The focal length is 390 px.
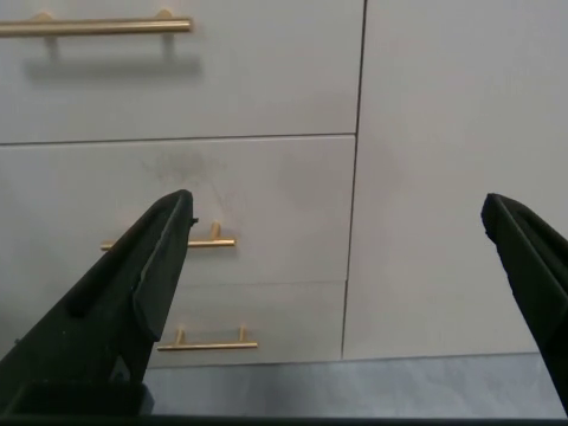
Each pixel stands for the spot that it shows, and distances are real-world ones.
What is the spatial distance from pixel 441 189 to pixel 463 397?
448 millimetres

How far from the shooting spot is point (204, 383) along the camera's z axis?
2.453 feet

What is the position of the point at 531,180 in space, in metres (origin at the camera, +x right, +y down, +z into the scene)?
(0.277, -0.036, 0.411)

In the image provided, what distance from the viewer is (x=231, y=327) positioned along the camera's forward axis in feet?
2.023

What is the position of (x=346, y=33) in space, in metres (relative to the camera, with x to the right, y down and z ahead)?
(0.049, -0.140, 0.297)

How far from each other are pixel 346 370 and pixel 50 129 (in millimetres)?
616

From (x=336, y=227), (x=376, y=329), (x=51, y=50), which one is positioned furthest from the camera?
(x=376, y=329)

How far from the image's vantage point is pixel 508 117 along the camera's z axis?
1.158 feet

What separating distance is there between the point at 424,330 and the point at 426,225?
27.1 cm

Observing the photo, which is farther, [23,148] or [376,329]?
[376,329]

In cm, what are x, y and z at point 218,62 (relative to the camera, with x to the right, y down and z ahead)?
(-5.3, -12.2, 31.6)

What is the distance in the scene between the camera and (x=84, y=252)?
0.482 m

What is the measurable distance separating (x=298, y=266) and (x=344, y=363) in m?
0.331

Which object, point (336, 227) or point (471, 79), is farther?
point (336, 227)

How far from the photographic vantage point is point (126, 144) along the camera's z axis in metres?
0.373

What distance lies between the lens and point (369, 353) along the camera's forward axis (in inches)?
27.25

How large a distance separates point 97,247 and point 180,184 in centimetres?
15.3

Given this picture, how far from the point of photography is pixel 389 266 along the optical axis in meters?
0.517

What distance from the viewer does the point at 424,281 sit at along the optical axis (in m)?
0.542

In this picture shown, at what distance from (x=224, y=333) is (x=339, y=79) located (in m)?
0.453

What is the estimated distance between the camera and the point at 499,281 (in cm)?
54.9

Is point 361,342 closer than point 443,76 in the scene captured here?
No

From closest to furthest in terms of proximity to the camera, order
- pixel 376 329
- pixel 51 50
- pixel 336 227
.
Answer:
pixel 51 50
pixel 336 227
pixel 376 329
